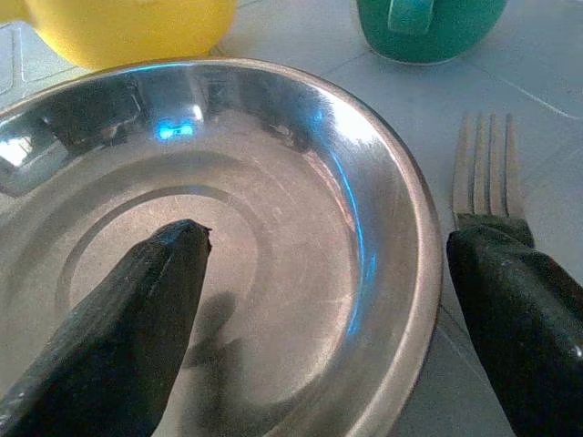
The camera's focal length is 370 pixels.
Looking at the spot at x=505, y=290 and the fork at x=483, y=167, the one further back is the fork at x=483, y=167.
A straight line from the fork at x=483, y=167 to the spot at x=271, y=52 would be 132 mm long.
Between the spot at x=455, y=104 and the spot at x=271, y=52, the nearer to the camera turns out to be the spot at x=455, y=104.
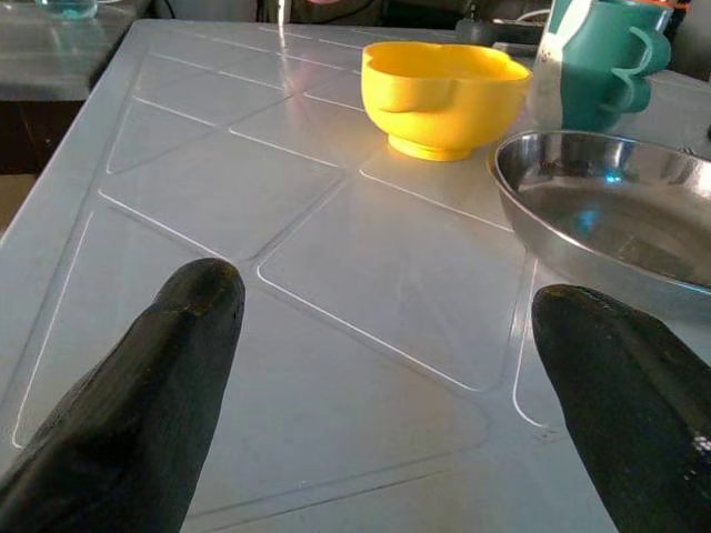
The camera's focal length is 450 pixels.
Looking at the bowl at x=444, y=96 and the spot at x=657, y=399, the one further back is the bowl at x=444, y=96.
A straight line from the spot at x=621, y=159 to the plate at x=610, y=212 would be 47 mm long.
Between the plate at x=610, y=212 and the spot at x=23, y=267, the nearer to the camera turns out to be the spot at x=23, y=267.
